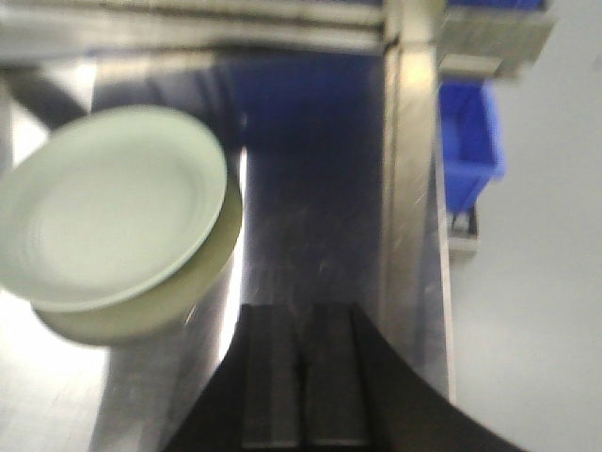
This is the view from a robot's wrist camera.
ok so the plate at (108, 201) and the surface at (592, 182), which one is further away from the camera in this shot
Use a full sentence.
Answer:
Between the plate at (108, 201) and the surface at (592, 182), the more distant from the lens is the surface at (592, 182).
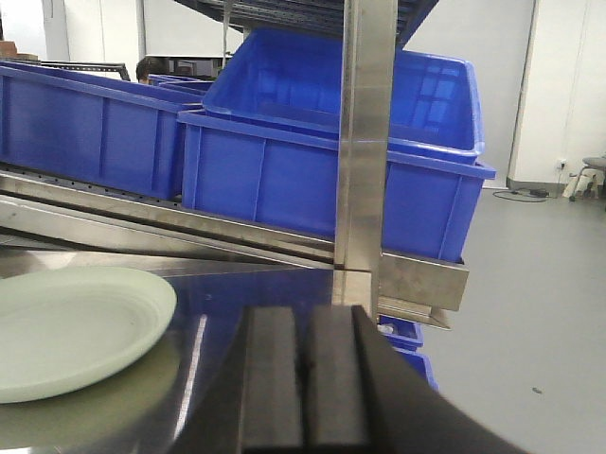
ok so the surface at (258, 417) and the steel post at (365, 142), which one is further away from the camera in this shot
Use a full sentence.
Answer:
Between the surface at (258, 417) and the steel post at (365, 142), the more distant from the lens is the steel post at (365, 142).
